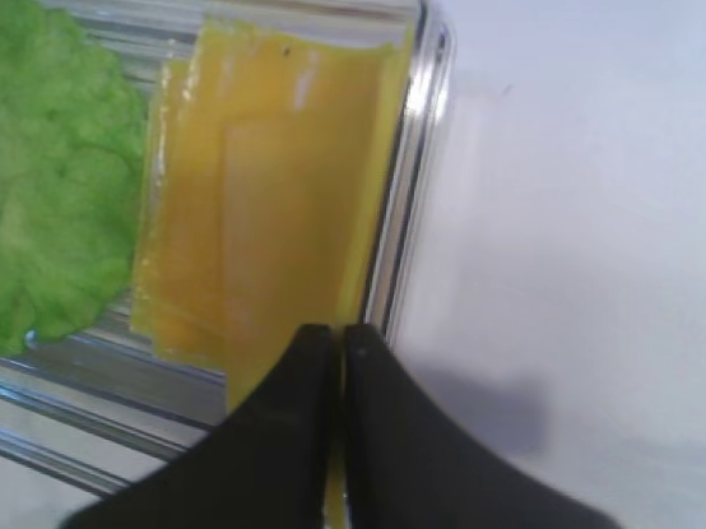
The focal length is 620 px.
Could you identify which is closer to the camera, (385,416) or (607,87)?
(385,416)

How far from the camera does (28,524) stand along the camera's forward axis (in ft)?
0.849

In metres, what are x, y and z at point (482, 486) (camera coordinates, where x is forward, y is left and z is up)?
(0.065, -0.013, -0.023)

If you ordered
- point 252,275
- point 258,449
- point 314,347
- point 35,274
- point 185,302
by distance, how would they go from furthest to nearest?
point 35,274, point 185,302, point 252,275, point 314,347, point 258,449

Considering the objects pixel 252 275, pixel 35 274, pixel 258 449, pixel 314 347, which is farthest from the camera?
pixel 35 274

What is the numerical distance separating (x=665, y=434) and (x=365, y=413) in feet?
0.445

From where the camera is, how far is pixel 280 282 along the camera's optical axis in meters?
0.158

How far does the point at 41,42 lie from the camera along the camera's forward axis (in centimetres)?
19.4

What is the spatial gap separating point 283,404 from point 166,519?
32mm

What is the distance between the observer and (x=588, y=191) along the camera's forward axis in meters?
0.183

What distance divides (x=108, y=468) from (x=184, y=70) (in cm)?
15.3

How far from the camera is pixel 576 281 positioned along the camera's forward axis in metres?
0.187

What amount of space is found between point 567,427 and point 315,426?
0.129 m

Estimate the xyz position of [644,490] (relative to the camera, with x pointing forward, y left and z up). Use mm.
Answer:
(187, -85, -66)

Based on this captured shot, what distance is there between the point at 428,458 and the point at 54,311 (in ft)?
0.561

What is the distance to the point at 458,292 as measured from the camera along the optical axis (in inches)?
7.75

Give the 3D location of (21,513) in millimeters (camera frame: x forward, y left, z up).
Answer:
(259, 137, -102)

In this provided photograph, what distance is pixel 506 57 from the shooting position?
18.5 centimetres

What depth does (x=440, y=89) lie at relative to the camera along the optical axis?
191 millimetres

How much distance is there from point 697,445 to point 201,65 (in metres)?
0.178

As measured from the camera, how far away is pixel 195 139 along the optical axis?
17.6 cm

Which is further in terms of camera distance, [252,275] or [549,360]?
[549,360]
